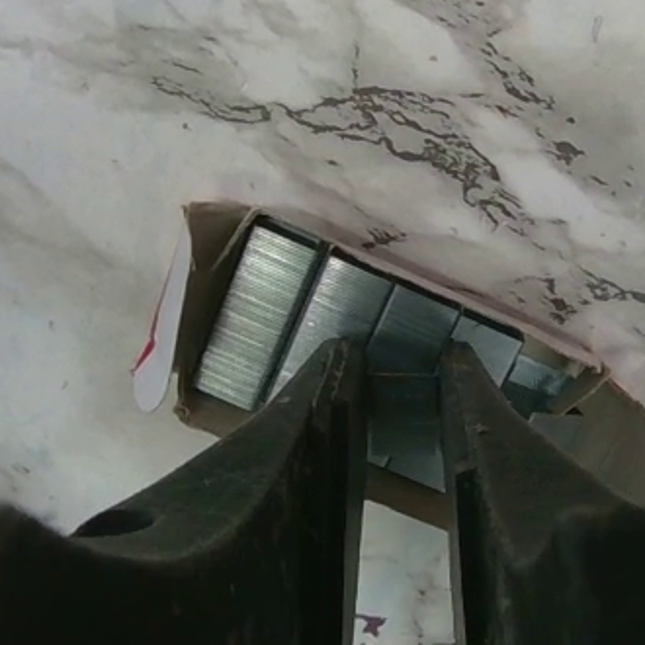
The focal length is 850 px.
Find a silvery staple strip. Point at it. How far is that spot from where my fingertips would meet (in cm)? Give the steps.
Where the fingertips would meet: at (401, 356), depth ≈ 14.9 cm
Silvery staple strip: at (278, 258), depth ≈ 14.9 cm
Forward = object depth - fingertip depth = 14.9 - 14.9 = 0.0 cm
Right of the fingertips ≈ -2.1 cm
Down from the fingertips ≈ -1.7 cm
Straight-line distance = √(forward² + right² + down²) = √(0.0² + (-2.1)² + (-1.7)²) = 2.7 cm
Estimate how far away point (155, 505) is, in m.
0.08
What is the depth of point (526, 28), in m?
0.14
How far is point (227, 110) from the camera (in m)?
0.15
